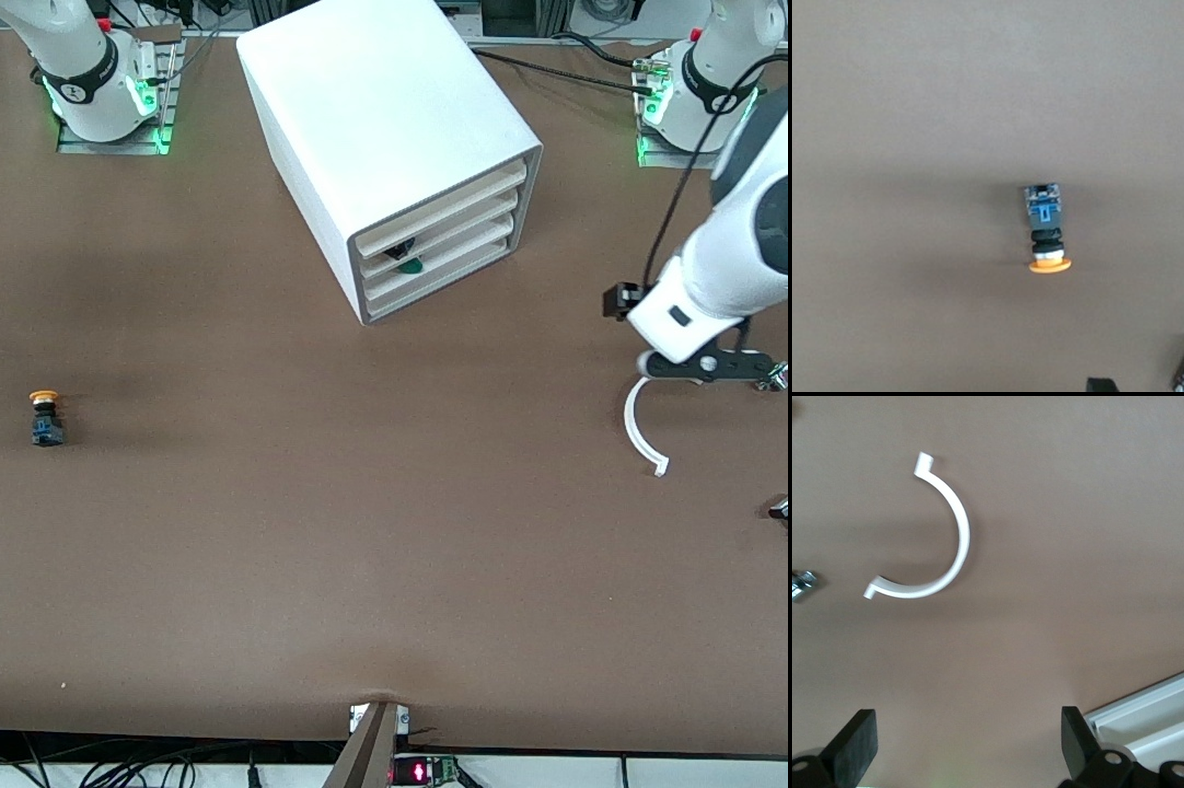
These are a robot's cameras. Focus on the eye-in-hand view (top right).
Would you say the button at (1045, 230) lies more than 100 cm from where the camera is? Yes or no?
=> No.
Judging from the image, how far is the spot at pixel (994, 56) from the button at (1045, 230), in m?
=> 0.165 m.
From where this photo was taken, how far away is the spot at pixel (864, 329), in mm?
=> 532 mm.
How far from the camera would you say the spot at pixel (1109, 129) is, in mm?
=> 494 mm.
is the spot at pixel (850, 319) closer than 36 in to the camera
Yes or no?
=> Yes.
